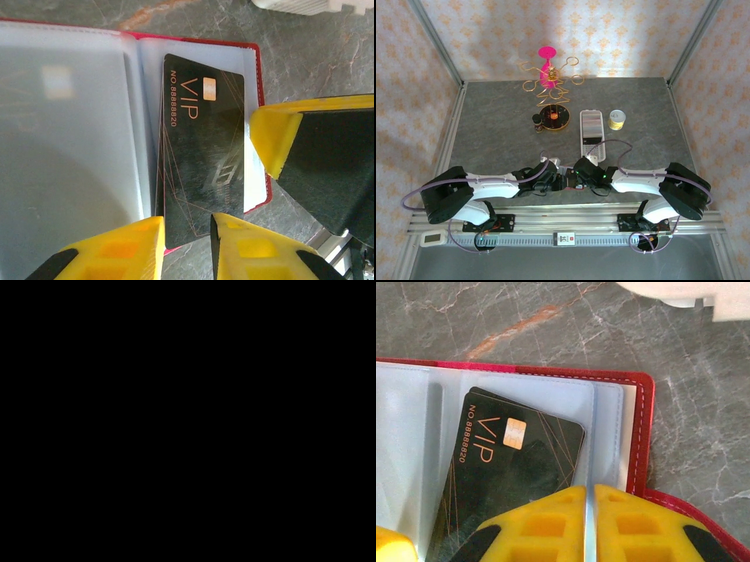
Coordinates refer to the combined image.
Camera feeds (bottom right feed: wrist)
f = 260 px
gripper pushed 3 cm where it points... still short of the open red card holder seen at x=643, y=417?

Nope.

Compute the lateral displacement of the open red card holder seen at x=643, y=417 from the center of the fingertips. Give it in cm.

1.8 cm right to line up with the open red card holder seen at x=643, y=417.

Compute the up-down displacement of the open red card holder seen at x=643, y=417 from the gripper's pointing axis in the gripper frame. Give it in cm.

Target offset 2.7 cm up.

